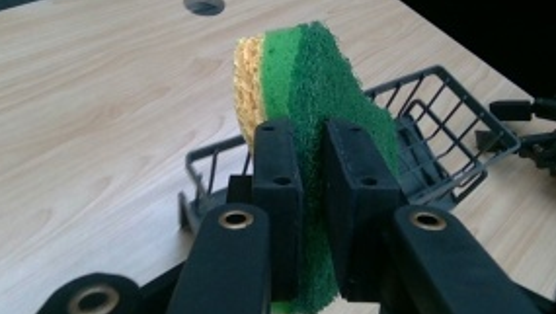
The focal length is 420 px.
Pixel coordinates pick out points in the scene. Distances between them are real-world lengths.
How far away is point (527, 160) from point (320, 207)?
1.415ft

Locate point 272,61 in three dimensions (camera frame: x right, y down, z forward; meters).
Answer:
(-0.002, -0.027, 0.118)

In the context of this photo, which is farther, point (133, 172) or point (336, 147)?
point (133, 172)

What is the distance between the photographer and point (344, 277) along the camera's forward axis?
0.280 ft

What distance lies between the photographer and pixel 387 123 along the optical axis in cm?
17.3

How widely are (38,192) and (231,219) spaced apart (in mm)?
308

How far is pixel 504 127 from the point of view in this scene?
320 millimetres

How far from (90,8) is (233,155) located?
0.240 meters

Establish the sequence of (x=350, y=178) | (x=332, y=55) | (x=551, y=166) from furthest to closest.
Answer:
1. (x=551, y=166)
2. (x=332, y=55)
3. (x=350, y=178)

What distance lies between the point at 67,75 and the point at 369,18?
0.370m

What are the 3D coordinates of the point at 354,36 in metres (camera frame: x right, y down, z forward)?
(0.094, -0.150, 0.517)

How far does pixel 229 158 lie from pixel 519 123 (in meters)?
0.345

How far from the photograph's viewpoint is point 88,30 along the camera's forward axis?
430mm

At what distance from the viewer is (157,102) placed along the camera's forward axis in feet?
1.306

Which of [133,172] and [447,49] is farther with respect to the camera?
[447,49]

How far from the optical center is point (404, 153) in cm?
37.8

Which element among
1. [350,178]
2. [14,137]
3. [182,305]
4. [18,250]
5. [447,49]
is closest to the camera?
[182,305]

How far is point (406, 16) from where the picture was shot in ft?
1.859

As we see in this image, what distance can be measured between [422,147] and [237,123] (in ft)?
0.562

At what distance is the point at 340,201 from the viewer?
0.286 ft

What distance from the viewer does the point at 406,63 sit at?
0.509 meters

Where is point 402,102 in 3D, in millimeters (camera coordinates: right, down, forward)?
(137, -61, 468)

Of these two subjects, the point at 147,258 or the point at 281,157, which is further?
the point at 147,258
